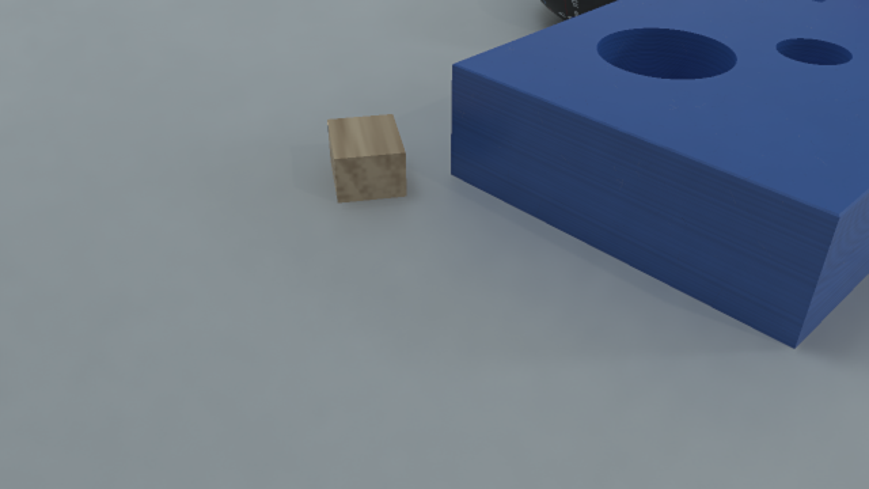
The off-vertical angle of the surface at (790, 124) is 90 deg.
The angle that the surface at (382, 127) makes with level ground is 0 deg.
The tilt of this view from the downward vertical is 55 deg.
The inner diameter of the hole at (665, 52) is 0.047 m.
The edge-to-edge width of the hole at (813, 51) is 0.024 m.
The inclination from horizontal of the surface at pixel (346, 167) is 90 deg.
